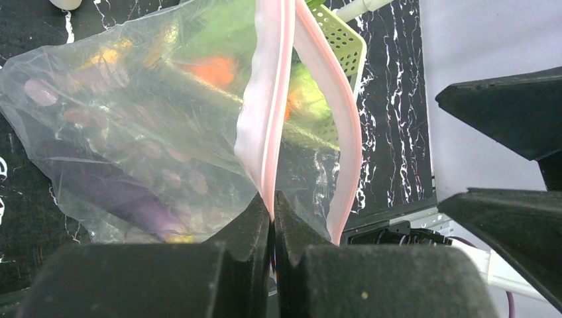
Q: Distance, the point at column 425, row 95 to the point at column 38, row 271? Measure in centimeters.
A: around 84.8 centimeters
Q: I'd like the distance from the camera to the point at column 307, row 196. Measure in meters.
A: around 0.521 meters
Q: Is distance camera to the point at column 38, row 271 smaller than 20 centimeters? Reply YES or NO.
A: NO
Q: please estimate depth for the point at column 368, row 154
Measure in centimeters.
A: around 61.4 centimeters
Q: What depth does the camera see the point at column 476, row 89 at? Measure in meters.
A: around 0.150 meters
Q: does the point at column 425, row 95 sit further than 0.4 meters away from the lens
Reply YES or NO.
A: YES
